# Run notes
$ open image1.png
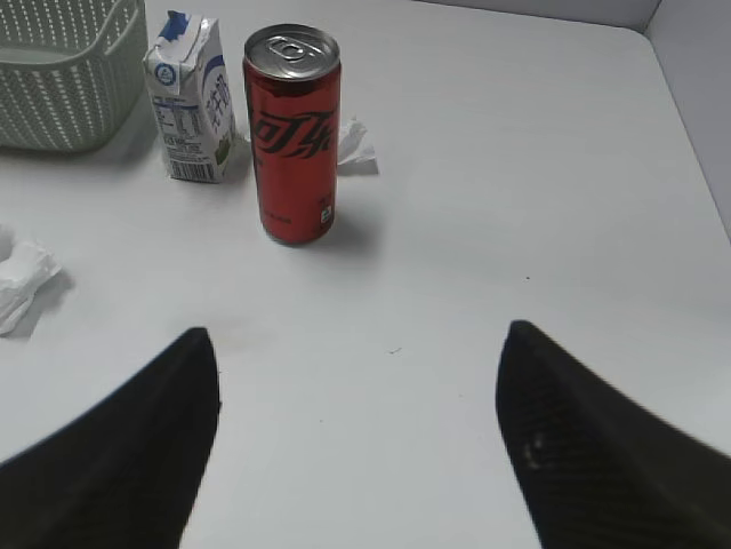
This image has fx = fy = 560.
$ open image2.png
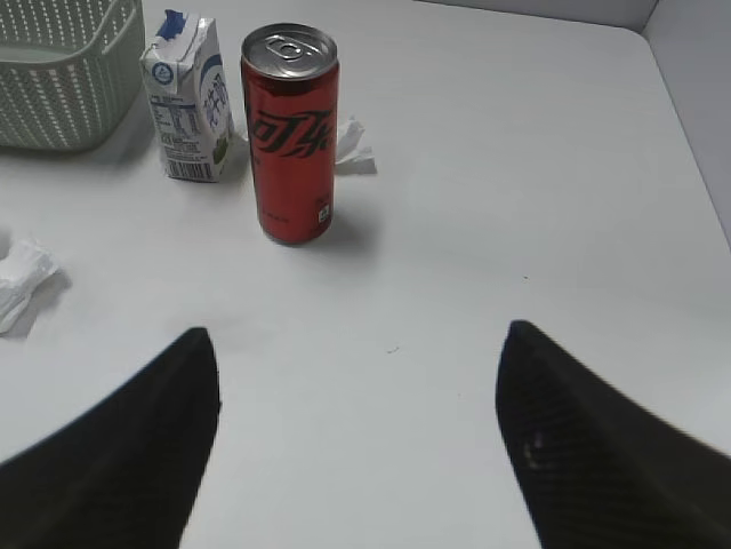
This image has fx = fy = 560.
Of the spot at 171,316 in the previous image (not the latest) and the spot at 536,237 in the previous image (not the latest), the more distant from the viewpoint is the spot at 536,237 in the previous image (not the latest).
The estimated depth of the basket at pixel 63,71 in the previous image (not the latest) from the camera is 0.368m.
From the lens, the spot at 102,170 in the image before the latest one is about 0.439m away.
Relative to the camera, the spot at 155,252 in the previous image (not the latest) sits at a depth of 0.395m.
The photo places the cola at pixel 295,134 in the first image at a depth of 0.328m.
